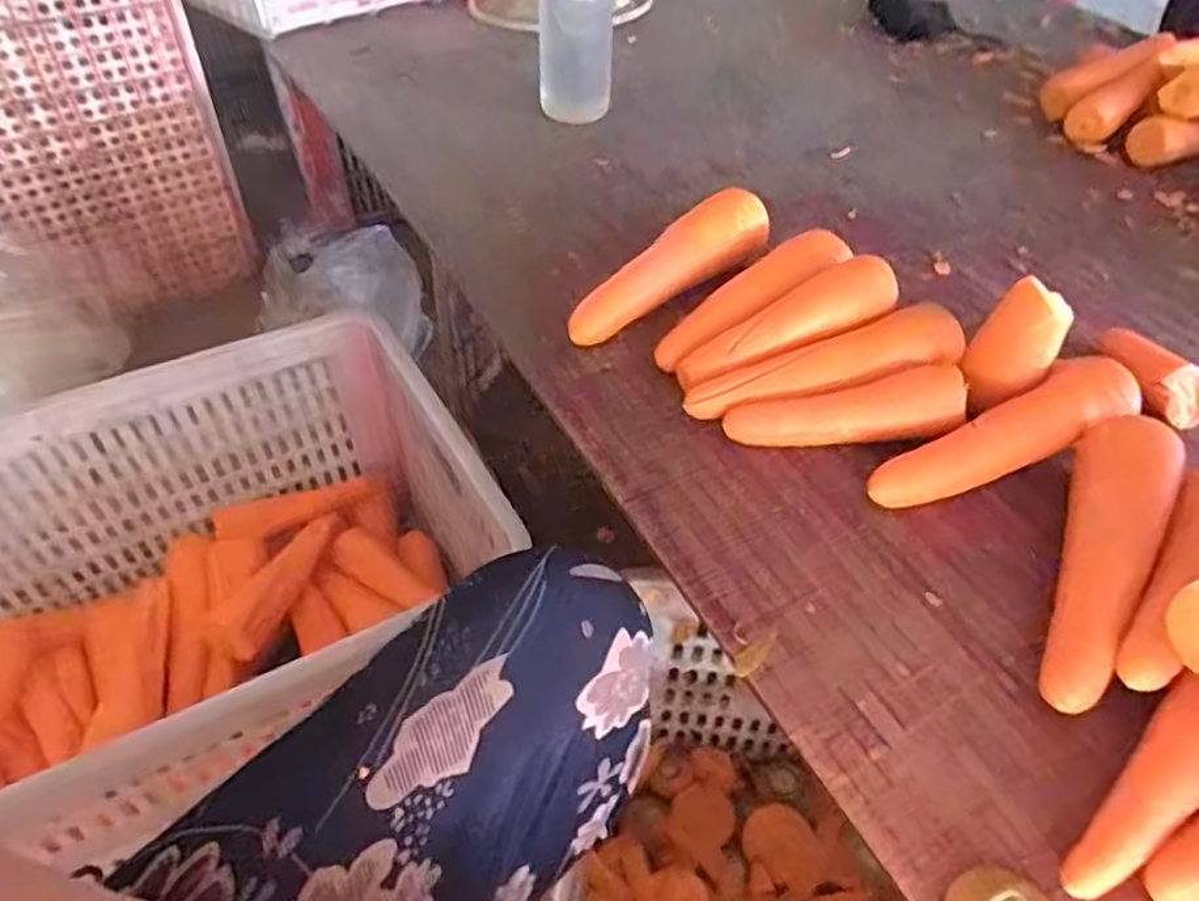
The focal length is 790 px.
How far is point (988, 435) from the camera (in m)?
0.518
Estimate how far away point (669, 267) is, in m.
0.639
